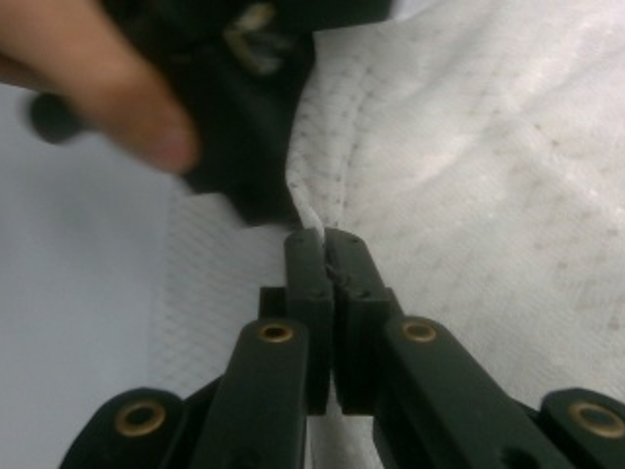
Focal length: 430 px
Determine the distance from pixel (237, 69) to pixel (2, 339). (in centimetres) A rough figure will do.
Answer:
15 centimetres
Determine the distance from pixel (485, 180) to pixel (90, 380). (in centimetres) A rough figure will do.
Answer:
19 centimetres
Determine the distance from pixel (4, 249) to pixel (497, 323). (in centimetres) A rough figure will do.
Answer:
22 centimetres
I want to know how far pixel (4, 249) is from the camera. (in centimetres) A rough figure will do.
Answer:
18 centimetres
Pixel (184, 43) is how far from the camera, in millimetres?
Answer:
105 millimetres
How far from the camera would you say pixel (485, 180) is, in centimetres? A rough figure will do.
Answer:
19 centimetres
